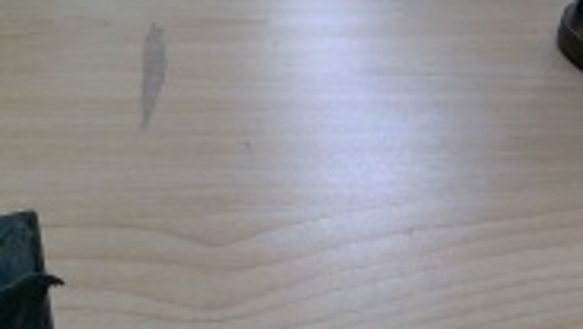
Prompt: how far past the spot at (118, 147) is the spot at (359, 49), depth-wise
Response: roughly 0.078 meters

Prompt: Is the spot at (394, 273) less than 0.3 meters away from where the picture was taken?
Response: yes

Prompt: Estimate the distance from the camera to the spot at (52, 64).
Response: roughly 0.286 meters

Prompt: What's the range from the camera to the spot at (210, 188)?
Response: roughly 0.221 meters

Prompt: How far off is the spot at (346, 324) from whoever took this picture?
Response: roughly 0.173 meters

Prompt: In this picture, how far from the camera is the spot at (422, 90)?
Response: roughly 0.286 meters

